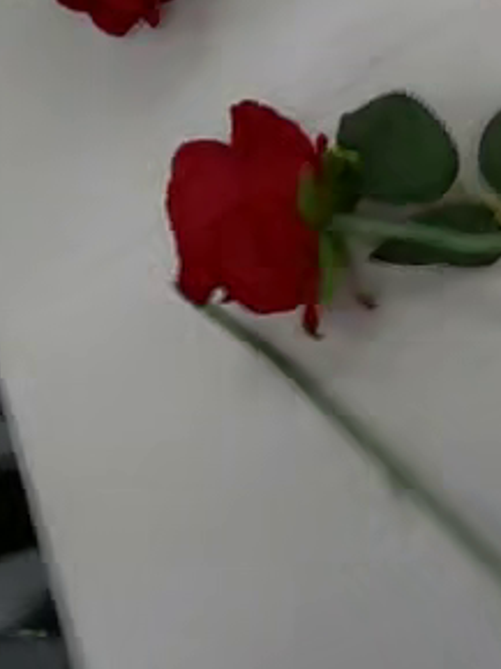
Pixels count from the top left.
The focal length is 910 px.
<question>How far is the spot at pixel (x=322, y=241) from where the picture was taken? Answer in a sentence.</question>
<answer>In this image, the depth of the spot at pixel (x=322, y=241) is roughly 13.4 in.</answer>
<question>How much is the distance from the spot at pixel (x=342, y=310) to the spot at pixel (x=47, y=414)? Answer in a sentence.</question>
<answer>The distance separating the spot at pixel (x=342, y=310) and the spot at pixel (x=47, y=414) is roughly 7.0 in.</answer>
<question>From where this photo was taken, how far away is the spot at pixel (x=47, y=414)? Answer in a sentence.</question>
<answer>The camera sees the spot at pixel (x=47, y=414) at a depth of 18.7 in.</answer>
